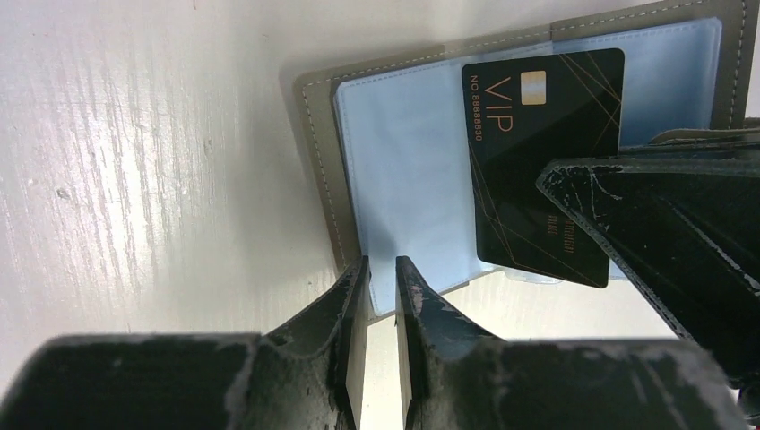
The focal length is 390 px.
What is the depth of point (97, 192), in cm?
11.7
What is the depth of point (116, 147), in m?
0.116
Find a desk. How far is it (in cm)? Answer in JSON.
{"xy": [135, 179], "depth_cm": 12.0}
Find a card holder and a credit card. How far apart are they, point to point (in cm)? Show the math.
Card holder: at (316, 152), depth ~ 13.8 cm
Credit card: at (530, 125), depth ~ 13.9 cm
Offset across the image ~ 7.7 cm
Depth offset = 13.9 - 13.8 = 0.1 cm
Total distance = sqrt(offset across the image**2 + depth offset**2) = sqrt(7.7**2 + 0.1**2) = 7.7 cm
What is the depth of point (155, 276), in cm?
13.0
